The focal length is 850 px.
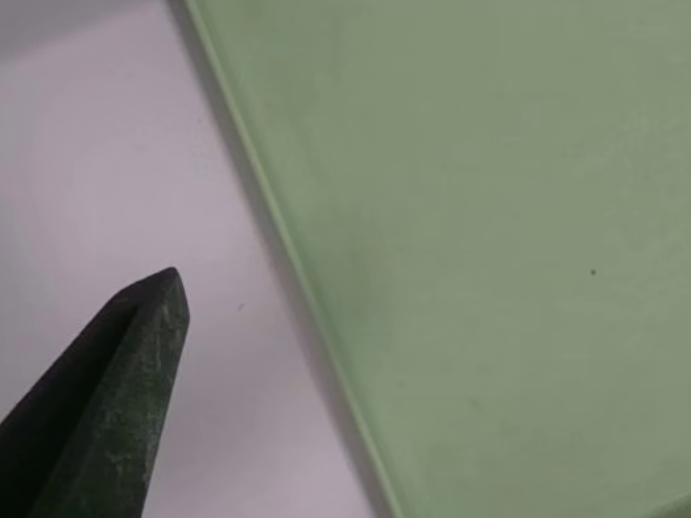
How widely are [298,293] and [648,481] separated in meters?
0.128

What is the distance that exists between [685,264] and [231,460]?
0.523 ft

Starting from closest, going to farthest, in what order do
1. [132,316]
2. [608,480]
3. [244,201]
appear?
[132,316], [608,480], [244,201]

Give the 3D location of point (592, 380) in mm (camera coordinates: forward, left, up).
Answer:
(266, -80, -39)

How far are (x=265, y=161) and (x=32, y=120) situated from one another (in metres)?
0.077

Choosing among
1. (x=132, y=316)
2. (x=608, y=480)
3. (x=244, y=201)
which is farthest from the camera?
(x=244, y=201)

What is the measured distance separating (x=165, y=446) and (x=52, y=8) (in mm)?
147

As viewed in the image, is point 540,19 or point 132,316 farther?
point 540,19

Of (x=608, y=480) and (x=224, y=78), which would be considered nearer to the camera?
(x=608, y=480)

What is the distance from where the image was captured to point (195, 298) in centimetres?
27.8

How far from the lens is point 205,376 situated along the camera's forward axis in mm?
274

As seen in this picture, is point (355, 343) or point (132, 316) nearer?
point (132, 316)

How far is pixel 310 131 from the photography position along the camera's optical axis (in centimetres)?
28.2

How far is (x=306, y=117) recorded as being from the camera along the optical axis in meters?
0.282

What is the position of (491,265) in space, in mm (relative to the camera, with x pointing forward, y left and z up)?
(272, -47, -2)

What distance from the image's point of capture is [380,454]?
26.6 cm

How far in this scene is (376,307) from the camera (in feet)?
0.894

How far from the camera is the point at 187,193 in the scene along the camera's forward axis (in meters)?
0.283

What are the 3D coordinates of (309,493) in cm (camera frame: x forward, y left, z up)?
(26.7, 1.1, -7.5)

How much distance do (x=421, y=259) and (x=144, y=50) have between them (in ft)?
0.371

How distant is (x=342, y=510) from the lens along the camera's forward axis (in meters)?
0.266

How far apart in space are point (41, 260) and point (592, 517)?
194 mm

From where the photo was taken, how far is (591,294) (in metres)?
0.269
